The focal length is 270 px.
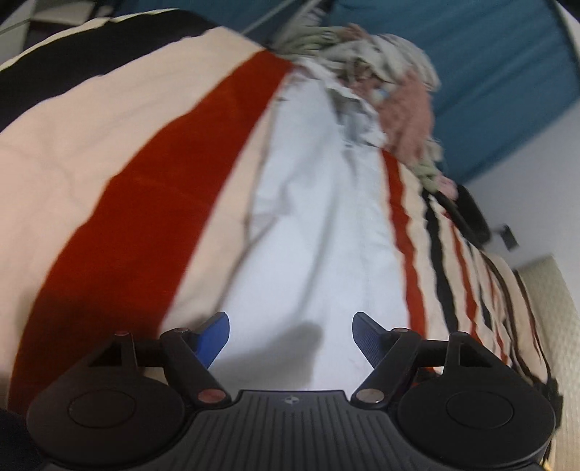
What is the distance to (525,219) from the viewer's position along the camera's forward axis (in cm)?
137.6

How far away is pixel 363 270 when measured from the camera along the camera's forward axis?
0.316 m

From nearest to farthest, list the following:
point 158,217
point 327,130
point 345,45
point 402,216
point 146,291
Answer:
point 146,291 < point 158,217 < point 327,130 < point 402,216 < point 345,45

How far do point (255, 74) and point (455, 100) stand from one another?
5.723 feet

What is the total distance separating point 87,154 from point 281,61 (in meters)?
0.523

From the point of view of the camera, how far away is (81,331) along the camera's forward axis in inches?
4.90

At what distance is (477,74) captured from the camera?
121.2cm

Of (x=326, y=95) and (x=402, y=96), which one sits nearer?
(x=326, y=95)

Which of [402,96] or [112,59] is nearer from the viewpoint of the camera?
[112,59]

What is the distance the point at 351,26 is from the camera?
36.91 inches

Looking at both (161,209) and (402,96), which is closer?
(161,209)

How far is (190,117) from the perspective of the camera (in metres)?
0.265

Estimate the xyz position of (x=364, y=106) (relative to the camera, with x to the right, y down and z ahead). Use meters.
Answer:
(0.143, -0.295, 0.470)

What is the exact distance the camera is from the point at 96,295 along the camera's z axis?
141 mm

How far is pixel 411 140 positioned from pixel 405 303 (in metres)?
1.082

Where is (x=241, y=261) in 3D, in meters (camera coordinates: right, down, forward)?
(-0.045, 0.005, 0.233)

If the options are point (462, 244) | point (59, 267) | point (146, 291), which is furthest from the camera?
point (462, 244)

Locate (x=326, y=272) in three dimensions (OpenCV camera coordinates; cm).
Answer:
(3.4, 1.9, 27.7)

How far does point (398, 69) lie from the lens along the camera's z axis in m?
0.944

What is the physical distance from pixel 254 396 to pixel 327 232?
265 millimetres

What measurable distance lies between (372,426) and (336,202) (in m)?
0.323

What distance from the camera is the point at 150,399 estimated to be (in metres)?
0.054

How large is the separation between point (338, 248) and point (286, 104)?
28.0cm
